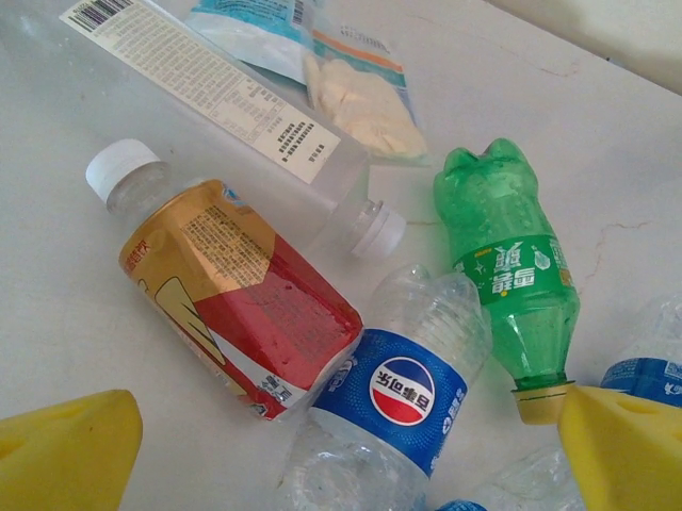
Relative to the green bottle, the blue label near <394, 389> is on the left in the image.
As viewed by the camera, the gripper fingers sit, relative to the white cap near <124, 157>, on the right.
Vertical direction of the blue label from the white cap near <124, 157> in the frame: down
In this shot, the vertical image direction of the white cap near <124, 157> with respect to the green bottle is up.
